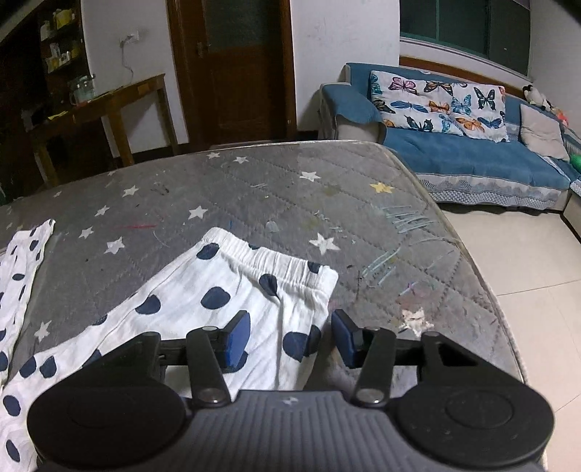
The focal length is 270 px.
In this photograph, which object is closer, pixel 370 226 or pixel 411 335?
pixel 411 335

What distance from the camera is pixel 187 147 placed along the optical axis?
2016mm

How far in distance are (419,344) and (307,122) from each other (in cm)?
207.1

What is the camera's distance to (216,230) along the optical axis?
229mm

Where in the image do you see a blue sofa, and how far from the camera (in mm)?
[472, 156], 1174 mm

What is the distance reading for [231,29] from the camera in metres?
1.539

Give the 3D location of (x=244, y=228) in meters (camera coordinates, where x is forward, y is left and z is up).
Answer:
(0.243, 0.042, 0.021)

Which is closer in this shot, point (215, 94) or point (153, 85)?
point (153, 85)

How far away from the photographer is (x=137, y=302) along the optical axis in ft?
0.596

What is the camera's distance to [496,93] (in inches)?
52.53

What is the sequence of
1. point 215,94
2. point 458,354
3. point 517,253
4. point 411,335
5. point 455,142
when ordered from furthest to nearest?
point 215,94
point 455,142
point 517,253
point 411,335
point 458,354

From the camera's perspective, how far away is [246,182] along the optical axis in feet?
1.005

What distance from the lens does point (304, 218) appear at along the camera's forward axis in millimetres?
251

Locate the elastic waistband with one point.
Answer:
[276, 261]

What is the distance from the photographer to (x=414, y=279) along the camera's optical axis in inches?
7.59

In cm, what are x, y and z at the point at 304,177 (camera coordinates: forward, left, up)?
(30.7, -1.7, 8.7)

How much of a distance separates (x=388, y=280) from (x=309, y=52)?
6.339ft

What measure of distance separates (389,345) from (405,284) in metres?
0.121

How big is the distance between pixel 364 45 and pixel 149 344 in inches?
82.79
